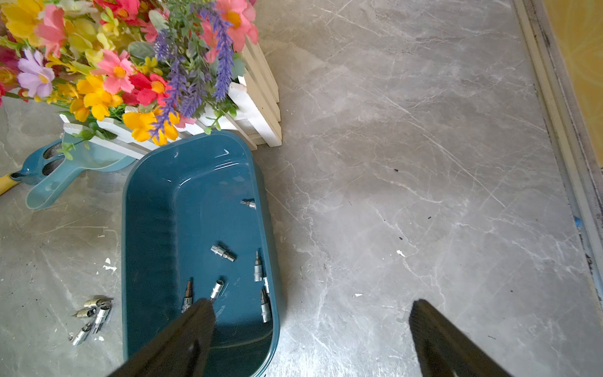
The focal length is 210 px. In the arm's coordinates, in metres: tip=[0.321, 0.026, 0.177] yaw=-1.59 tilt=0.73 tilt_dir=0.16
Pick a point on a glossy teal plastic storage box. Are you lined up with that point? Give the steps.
Glossy teal plastic storage box: at (189, 183)
Where the gripper would land, going straight down: (332, 271)
Offset right in the picture ≈ -0.207 m
Offset up in the picture ≈ 0.109 m
Picture right, in the arm's axes = (cos(yaw), sin(yaw)) = (cos(-1.59), sin(-1.59)) = (-0.019, -1.000)
Picture up, in the arm's axes = (-sin(yaw), cos(yaw)) = (1.000, -0.019)
Move = offset right * picture right + offset up * picture up = -0.207 * (-0.019, -1.000) + 0.109 * (1.000, -0.019) = (0.113, 0.205) m
New position = tip + move = (0.321, 0.026) + (0.113, 0.205) = (0.434, 0.231) m
Distance to move = sqrt(0.113^2 + 0.205^2) = 0.234 m
Lined up (within 0.02 m)? 0.234 >= 0.02, so no
